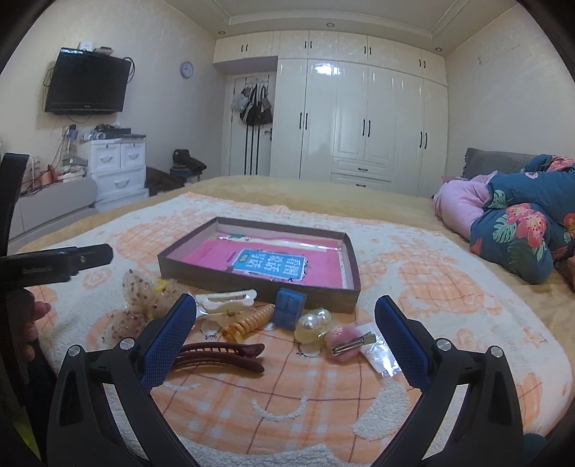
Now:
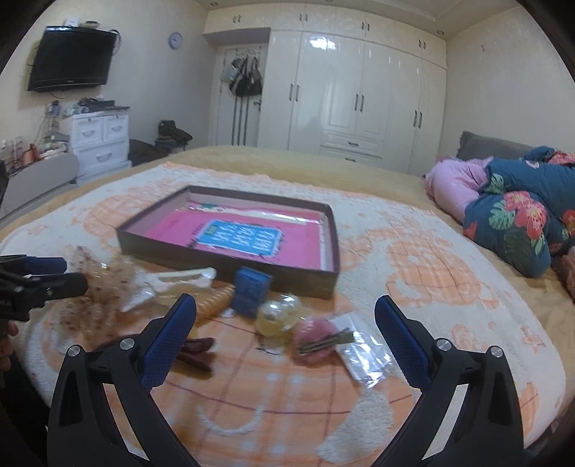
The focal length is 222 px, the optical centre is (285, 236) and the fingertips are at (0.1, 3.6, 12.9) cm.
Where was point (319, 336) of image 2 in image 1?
[348, 338]
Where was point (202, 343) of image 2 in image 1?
[255, 348]
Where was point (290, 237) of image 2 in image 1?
[313, 263]
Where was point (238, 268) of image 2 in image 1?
[278, 289]
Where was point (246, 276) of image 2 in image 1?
[285, 295]
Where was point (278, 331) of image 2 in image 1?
[314, 338]
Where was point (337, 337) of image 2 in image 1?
[362, 339]
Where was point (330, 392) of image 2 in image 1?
[358, 383]
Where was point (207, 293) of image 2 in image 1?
[251, 310]
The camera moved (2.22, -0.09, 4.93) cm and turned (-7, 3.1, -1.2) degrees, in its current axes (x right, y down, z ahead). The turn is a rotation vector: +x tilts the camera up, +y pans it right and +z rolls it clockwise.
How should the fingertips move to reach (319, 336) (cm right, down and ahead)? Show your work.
Match in image 1: (348, 338)
Lens distortion: too large to triangulate
Depth by eye: about 15.9 cm
Right of the camera: about 2.7 cm
Down from the camera: about 7.8 cm
From the fingertips = (right, down, depth) - fingertips = (2.7, 7.8, 15.9) - (0.1, 3.6, 12.9) = (2.6, 4.2, 3.0) cm
Between the fingers? no
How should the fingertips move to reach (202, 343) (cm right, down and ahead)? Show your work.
Match in image 1: (255, 348)
Lens distortion: too large to triangulate
Depth by eye: about 13.8 cm
Right of the camera: about -6.0 cm
Down from the camera: about 7.8 cm
From the fingertips = (right, down, depth) - fingertips = (-6.0, 7.8, 13.8) - (0.1, 3.6, 12.9) = (-6.1, 4.2, 0.9) cm
Between the fingers? no
